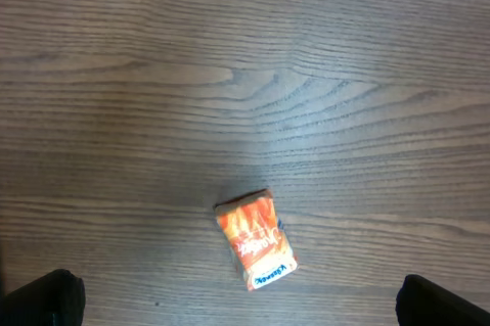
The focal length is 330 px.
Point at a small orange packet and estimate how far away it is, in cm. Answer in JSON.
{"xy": [251, 225], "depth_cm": 27.5}
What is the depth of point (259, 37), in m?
0.286
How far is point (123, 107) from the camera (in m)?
0.286
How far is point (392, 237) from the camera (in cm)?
31.9
